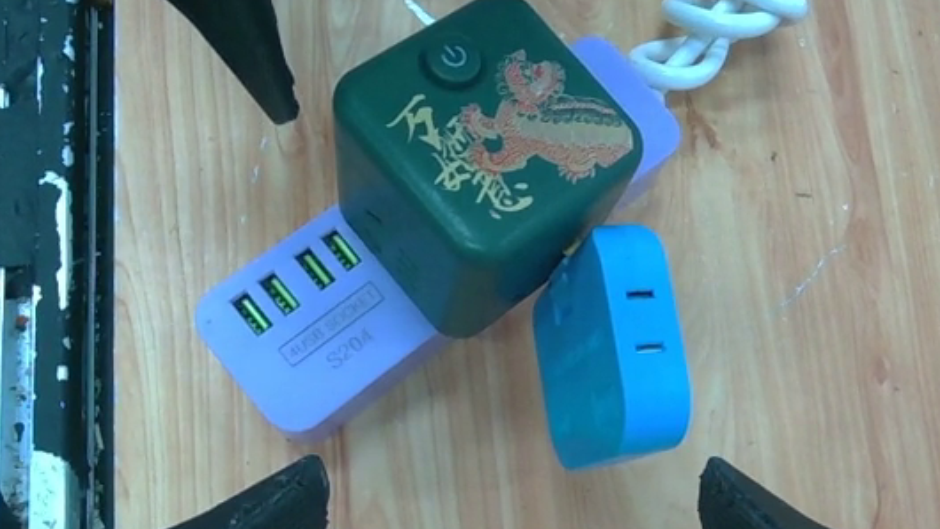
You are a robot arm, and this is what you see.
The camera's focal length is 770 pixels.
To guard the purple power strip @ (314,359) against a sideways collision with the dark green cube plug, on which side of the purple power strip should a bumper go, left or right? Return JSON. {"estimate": "right"}
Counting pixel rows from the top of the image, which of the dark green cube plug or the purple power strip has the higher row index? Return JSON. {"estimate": "the purple power strip"}
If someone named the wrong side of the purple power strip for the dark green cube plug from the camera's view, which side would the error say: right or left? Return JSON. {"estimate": "left"}
